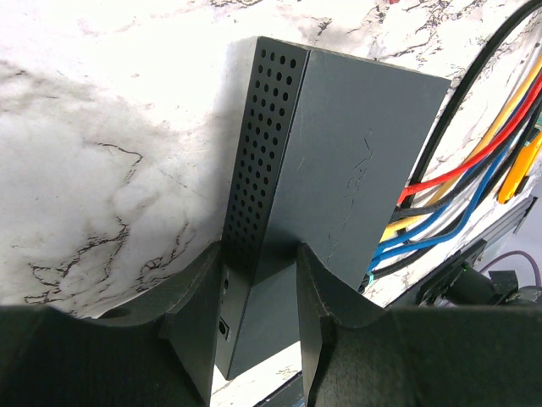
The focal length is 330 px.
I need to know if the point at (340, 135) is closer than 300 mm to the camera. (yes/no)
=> yes
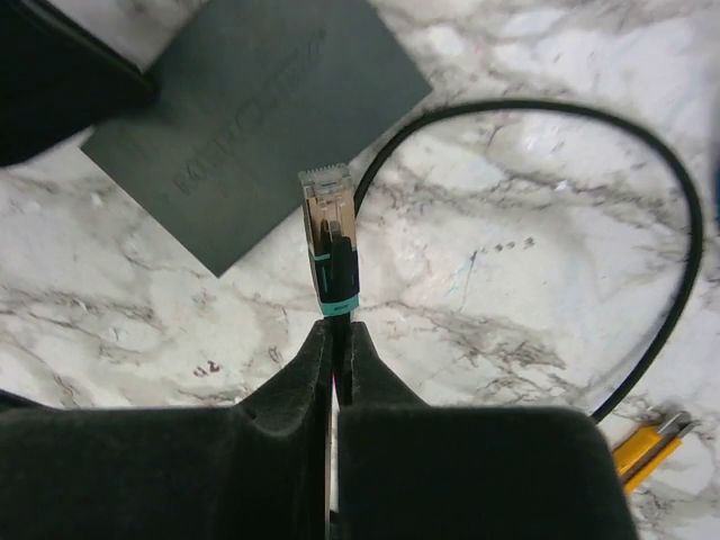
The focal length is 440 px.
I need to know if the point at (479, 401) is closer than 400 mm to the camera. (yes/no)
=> yes
